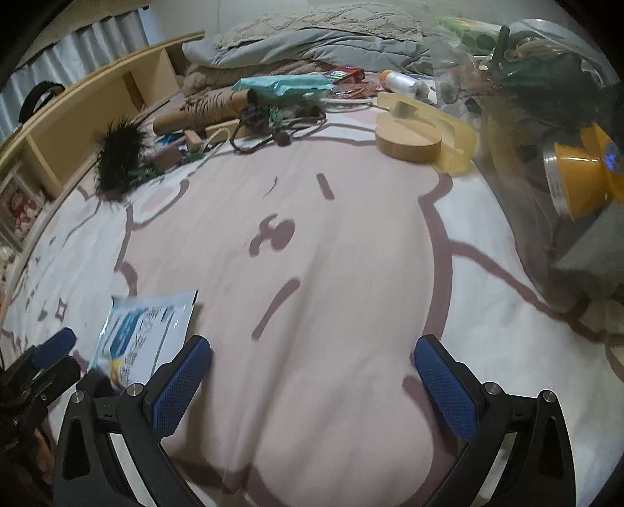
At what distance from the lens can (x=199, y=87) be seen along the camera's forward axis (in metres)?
0.607

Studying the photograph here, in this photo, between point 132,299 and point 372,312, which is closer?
point 372,312

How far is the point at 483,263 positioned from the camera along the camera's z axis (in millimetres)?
118

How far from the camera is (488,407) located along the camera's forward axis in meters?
0.053

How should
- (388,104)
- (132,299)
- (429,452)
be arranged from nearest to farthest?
(429,452) < (132,299) < (388,104)

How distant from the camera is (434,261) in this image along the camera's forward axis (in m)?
0.124

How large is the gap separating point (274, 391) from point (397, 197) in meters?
0.145

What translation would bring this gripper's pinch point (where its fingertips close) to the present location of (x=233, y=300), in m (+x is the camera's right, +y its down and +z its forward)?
(-0.047, -0.019, 0.000)

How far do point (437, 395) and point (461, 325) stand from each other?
40 millimetres

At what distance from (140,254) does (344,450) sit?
0.212 metres

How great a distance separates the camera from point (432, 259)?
126 mm

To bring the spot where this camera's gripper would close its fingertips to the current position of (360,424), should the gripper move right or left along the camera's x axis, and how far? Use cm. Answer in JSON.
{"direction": "right", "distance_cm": 1.8}

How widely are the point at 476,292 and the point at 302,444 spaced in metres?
0.114

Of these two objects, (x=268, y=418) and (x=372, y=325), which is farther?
(x=372, y=325)

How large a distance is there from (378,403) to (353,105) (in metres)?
0.349

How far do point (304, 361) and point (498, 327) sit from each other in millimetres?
100

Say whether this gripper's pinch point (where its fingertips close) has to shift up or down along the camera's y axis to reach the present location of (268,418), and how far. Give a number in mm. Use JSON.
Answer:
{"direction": "down", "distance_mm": 29}

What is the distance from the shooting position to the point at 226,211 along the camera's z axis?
181 millimetres

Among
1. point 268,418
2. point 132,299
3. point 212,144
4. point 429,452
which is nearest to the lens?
point 429,452

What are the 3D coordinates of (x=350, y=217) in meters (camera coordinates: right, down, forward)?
(0.023, -0.034, 0.153)

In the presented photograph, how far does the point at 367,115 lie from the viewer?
10.21 inches

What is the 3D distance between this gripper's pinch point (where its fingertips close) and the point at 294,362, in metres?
0.027

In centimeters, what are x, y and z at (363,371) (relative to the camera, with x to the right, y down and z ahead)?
(2.2, 4.5, 9.7)

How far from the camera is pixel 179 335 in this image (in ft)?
0.378

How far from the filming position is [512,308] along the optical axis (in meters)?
0.099

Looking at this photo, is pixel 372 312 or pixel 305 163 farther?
pixel 305 163

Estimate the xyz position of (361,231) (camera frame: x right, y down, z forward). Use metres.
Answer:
(0.029, -0.023, 0.145)
